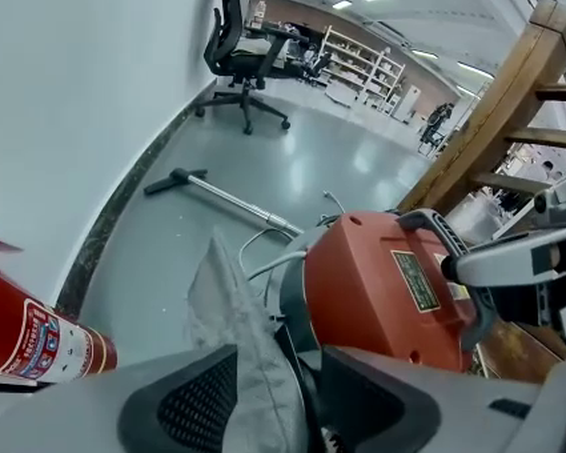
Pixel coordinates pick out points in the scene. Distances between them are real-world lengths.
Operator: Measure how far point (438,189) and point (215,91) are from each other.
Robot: Estimated: 1.691 m.
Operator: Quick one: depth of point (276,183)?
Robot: 0.961 m from the camera.
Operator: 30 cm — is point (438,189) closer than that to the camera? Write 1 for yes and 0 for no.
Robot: 0
